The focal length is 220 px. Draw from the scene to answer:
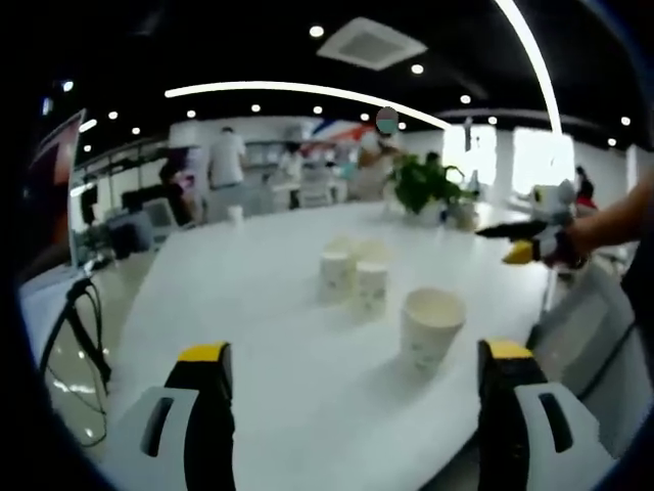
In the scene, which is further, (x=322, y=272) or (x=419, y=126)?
(x=419, y=126)

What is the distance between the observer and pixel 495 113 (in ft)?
10.98

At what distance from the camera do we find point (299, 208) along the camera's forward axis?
3.16m

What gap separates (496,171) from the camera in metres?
4.28

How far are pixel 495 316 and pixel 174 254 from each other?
93.3 cm

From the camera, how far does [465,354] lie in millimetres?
250

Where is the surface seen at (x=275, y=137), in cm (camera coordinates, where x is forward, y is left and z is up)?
(462.9, 177.6, 279.7)

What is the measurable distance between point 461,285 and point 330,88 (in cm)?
435.2

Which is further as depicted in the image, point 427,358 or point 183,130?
point 183,130

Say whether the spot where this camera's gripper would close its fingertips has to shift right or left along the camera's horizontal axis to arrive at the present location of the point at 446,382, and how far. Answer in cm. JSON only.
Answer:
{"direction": "right", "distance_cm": 12.2}

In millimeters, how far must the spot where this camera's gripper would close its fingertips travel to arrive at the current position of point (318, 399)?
139

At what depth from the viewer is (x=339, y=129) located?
5.46 metres

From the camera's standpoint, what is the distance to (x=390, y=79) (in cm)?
335.5

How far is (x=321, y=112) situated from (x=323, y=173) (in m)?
3.16

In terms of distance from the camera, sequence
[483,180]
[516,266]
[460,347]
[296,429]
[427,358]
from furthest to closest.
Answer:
[483,180]
[516,266]
[460,347]
[427,358]
[296,429]

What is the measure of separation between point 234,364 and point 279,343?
7.5 centimetres

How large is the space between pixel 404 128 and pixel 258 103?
4395 millimetres

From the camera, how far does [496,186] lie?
4.38 m

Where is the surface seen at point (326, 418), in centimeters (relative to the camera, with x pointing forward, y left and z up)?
(17.6, 2.2, -17.2)

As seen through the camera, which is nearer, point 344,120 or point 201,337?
point 201,337

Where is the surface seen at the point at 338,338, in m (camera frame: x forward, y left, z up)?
(0.299, 0.013, -0.125)

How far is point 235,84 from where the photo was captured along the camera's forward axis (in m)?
2.36

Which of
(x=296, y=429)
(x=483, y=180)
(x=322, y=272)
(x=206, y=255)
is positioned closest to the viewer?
(x=296, y=429)

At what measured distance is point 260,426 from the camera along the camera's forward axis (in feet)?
0.52

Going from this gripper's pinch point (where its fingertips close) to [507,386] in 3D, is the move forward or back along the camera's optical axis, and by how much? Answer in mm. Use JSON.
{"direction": "back", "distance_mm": 72}

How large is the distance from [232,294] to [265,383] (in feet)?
0.78

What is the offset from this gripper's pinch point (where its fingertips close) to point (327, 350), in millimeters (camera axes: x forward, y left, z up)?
(151, 25, -84)
